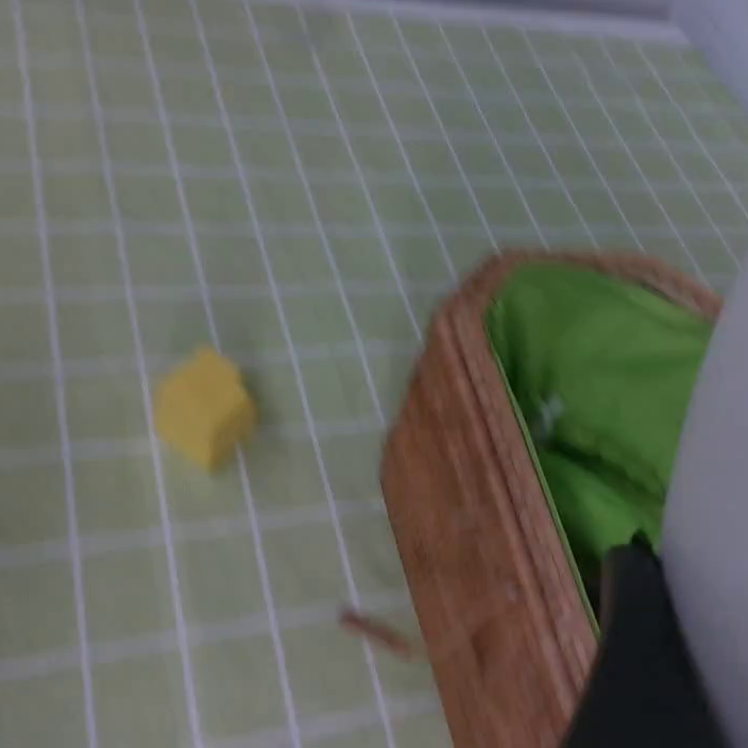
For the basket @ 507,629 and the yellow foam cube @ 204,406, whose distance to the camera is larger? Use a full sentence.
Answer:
Of the basket @ 507,629 and the yellow foam cube @ 204,406, the one farther from the camera is the yellow foam cube.
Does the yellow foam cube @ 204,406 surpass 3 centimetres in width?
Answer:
yep
